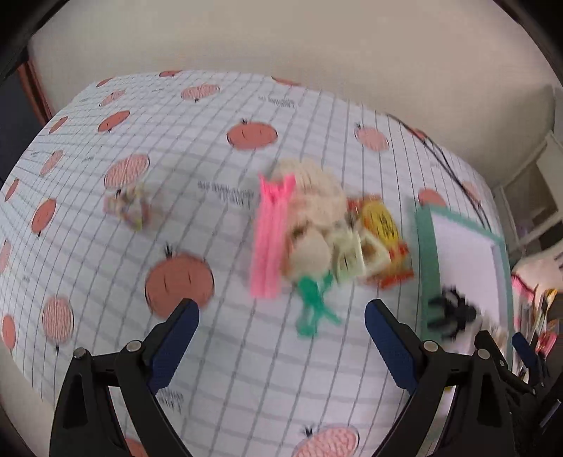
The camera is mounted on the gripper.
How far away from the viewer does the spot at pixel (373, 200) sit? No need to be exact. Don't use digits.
two hundred nineteen millimetres
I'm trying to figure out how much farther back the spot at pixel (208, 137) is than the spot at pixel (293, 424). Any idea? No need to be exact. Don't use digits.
one hundred nineteen millimetres
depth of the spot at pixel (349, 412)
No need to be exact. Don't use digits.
one hundred fifty millimetres
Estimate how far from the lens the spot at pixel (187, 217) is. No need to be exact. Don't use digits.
two hundred nine millimetres
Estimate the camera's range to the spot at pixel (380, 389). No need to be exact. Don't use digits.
one hundred sixty-one millimetres
